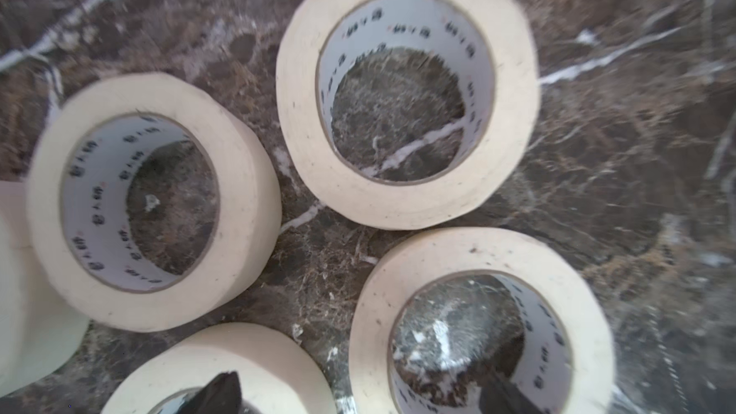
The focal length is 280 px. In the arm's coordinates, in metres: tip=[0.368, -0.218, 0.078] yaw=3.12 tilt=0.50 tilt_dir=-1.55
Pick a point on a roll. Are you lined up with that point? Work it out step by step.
Roll: at (131, 114)
Going straight down, the gripper lands at: (362, 349)
Error right in the image ≈ -0.107 m
Error up in the image ≈ 0.102 m
Image right, in the arm's axes = (cos(yaw), sin(yaw)) = (cos(3.12), sin(3.12)) = (-1.000, 0.022)
Image up, in the arm's axes = (-sin(yaw), cos(yaw)) = (-0.022, -1.000)
Move = error right * image right + error up * image up = -0.107 * (-1.000, 0.022) + 0.102 * (-0.022, -1.000) = (0.105, -0.104) m
New position = tip + move = (0.368, -0.218) + (0.105, -0.104) = (0.473, -0.322) m
Distance to move = sqrt(0.105^2 + (-0.104)^2) = 0.148 m
Lined up (within 0.02 m)? 0.148 >= 0.02, so no
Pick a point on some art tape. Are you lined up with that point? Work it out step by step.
Art tape: at (463, 20)
Going straight down, the gripper lands at: (362, 349)
Error right in the image ≈ 0.046 m
Error up in the image ≈ 0.137 m
Image right, in the arm's axes = (cos(yaw), sin(yaw)) = (cos(3.12), sin(3.12)) = (-1.000, 0.022)
Image up, in the arm's axes = (-sin(yaw), cos(yaw)) = (-0.022, -1.000)
Move = error right * image right + error up * image up = 0.046 * (-1.000, 0.022) + 0.137 * (-0.022, -1.000) = (-0.049, -0.136) m
New position = tip + move = (0.368, -0.218) + (-0.049, -0.136) = (0.319, -0.354) m
Distance to move = sqrt((-0.049)^2 + (-0.136)^2) = 0.145 m
Lined up (within 0.02 m)? 0.145 >= 0.02, so no
